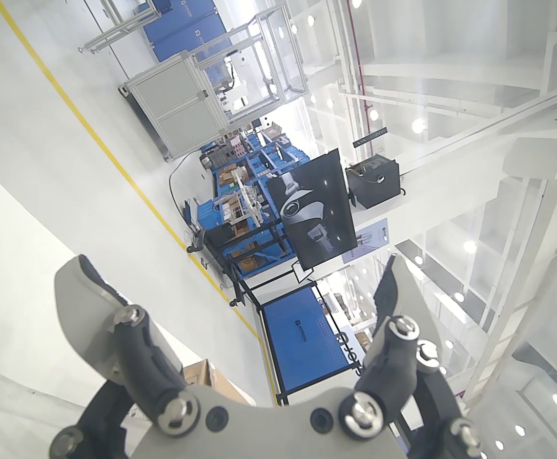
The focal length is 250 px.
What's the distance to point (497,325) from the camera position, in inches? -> 167.7 in.
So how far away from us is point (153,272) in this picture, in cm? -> 176.1 cm.
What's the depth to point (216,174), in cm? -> 503.1 cm.
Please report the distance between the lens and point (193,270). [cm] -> 244.6 cm.
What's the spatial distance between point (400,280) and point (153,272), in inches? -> 76.6 in.
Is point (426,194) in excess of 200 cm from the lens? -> Yes.
